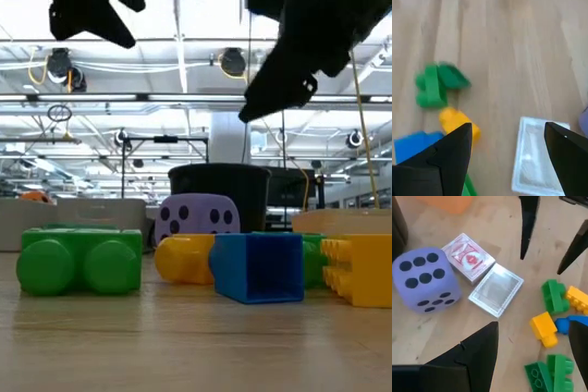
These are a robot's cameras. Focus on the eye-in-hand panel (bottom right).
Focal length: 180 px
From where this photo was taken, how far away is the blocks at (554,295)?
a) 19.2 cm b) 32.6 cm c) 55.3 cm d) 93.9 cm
b)
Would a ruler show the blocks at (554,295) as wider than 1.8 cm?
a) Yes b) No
a)
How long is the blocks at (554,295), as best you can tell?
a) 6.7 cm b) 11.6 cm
a)
